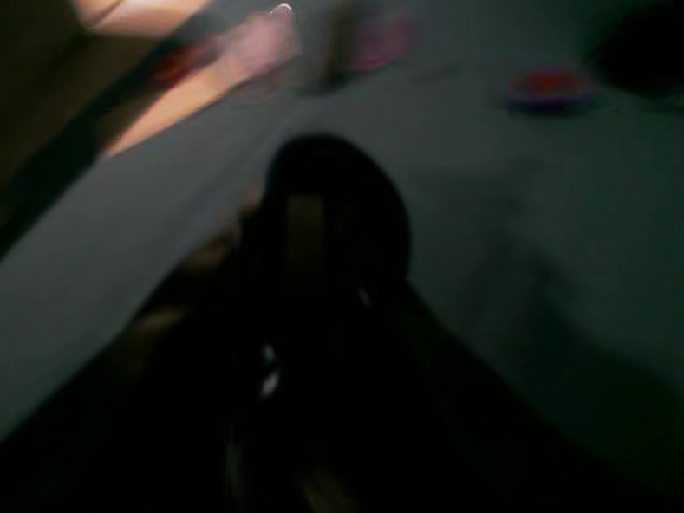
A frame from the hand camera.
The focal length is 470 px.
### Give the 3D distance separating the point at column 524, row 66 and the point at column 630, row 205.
15.2 cm

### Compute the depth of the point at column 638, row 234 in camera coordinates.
30.7 cm

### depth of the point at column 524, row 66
40.1 cm

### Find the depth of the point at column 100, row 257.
34.7 cm

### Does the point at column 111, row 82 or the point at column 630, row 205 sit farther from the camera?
the point at column 111, row 82

